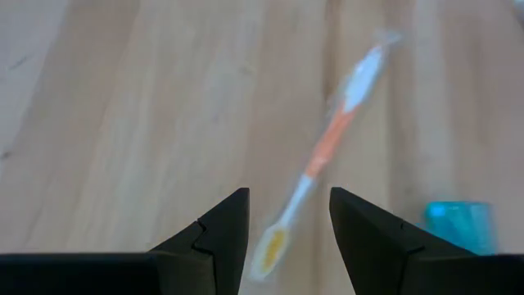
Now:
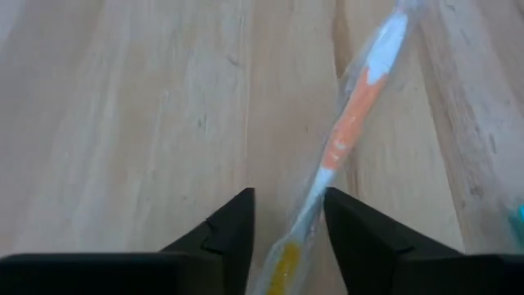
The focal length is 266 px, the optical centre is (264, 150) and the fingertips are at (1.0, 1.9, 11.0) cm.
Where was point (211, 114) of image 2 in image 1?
[222, 114]
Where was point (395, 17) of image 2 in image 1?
[372, 54]
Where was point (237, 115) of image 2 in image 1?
[243, 118]
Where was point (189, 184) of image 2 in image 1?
[203, 173]
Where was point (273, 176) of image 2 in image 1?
[267, 171]
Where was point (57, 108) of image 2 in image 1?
[101, 101]
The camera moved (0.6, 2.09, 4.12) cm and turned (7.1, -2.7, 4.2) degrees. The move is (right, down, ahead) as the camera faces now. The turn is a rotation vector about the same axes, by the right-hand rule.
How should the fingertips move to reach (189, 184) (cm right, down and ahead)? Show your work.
In image 1: (203, 173)
Lens distortion: small
Without the rotation = (203, 173) rotated by (-7.1, 2.7, -4.2) degrees = (218, 210)
Parallax in x = 218 - 189 = 29 px
Pixels from centre = 218 - 264 = -46 px
Depth = (focal length * move right - pixels from centre * move ahead) / parallax = (266 * 0.6 - (-46) * 4.12) / 29 = (159.6 - (-189.52)) / 29 = 349.12 / 29 = 12.0 cm
Right of the camera = (x - centre x) * depth / focal length = (189 - 264) * 12.0 / 266 = -3.4 cm
Down from the camera = (y - centre y) * depth / focal length = (184 - 150) * 12.0 / 266 = 1.5 cm
From the fingertips = (right, down, depth) - fingertips = (-3.4, 1.5, 12.0) - (1.0, 1.9, 11.0) = (-4.4, -0.4, 1.0) cm
Is that point where the fingertips would close? maybe
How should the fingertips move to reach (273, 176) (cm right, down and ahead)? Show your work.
In image 1: (267, 171)
Lens distortion: small
Without the rotation = (267, 171) rotated by (-7.1, 2.7, -4.2) degrees = (283, 204)
Parallax in y = 204 - 176 = 28 px
Pixels from centre = 204 - 150 = 54 px
Depth = (focal length * move down - pixels from centre * move ahead) / parallax = (266 * 2.09 - 54 * 4.12) / 28 = (555.94 - 222.48) / 28 = 333.46 / 28 = 11.9 cm
Right of the camera = (x - centre x) * depth / focal length = (273 - 264) * 11.9 / 266 = 0.4 cm
Down from the camera = (y - centre y) * depth / focal length = (176 - 150) * 11.9 / 266 = 1.2 cm
From the fingertips = (right, down, depth) - fingertips = (0.4, 1.2, 11.9) - (1.0, 1.9, 11.0) = (-0.6, -0.7, 0.9) cm
Is that point where the fingertips would close? maybe
